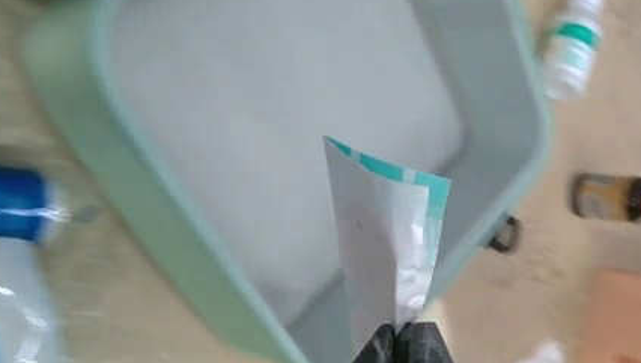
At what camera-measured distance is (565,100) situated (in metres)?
0.590

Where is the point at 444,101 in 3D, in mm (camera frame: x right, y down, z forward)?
(93, -59, 477)

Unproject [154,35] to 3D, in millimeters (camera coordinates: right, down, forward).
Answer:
(-80, -72, 349)

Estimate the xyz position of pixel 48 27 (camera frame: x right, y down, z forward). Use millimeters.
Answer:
(-110, -63, 299)

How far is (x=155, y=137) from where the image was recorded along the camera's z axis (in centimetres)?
35.1

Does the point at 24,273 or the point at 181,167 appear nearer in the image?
the point at 24,273

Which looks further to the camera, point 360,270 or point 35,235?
point 35,235

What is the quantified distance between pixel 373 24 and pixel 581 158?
0.973 ft

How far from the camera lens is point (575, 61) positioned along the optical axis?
1.727ft

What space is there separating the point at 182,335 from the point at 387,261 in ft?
0.872

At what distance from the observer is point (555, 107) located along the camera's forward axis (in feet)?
1.909

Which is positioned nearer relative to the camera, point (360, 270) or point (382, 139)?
point (360, 270)

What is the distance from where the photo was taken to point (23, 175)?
0.301m

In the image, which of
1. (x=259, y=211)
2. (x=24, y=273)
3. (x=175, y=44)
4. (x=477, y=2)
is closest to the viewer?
(x=24, y=273)

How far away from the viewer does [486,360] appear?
541 millimetres

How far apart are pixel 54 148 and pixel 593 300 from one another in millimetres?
527

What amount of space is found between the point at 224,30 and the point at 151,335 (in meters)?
0.168

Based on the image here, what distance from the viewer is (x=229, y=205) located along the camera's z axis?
37.8 cm

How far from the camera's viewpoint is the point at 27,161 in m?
0.325

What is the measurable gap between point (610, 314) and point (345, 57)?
0.400 metres

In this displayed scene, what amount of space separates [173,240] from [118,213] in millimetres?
47

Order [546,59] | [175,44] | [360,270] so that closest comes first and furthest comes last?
[360,270], [175,44], [546,59]

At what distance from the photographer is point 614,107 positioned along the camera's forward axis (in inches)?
25.52
